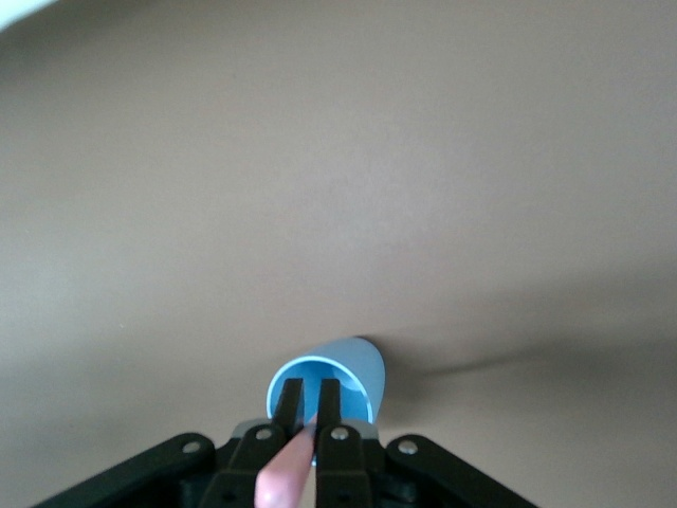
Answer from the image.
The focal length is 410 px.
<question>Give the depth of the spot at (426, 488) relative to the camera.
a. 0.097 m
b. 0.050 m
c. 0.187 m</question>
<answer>a</answer>
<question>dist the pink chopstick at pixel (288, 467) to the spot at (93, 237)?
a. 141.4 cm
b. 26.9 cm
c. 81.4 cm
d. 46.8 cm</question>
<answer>d</answer>
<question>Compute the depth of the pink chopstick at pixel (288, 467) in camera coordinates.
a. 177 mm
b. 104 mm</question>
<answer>b</answer>
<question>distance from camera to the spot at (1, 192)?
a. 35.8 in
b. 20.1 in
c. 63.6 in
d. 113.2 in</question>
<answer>b</answer>
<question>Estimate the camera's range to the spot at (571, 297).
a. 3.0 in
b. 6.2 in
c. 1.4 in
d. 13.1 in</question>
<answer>d</answer>
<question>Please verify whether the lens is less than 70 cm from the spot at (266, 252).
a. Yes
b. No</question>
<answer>a</answer>
